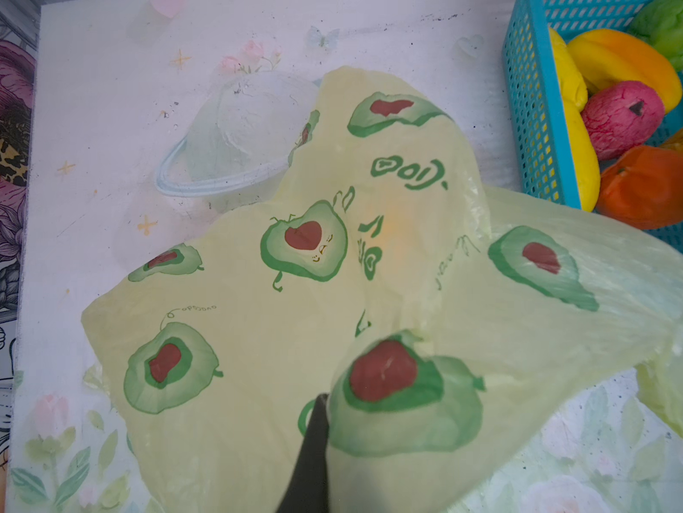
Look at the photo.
Straight-line distance, point 58,153 to point 291,17? [inches] Roughly is fine.
Roughly 14 inches

Straight-line distance, point 554,255 to point 619,105? [inches] Roughly is fine.
Roughly 12 inches

Straight-line distance, point 21,225 to point 653,104? [inches] Roughly is fine.
Roughly 30 inches

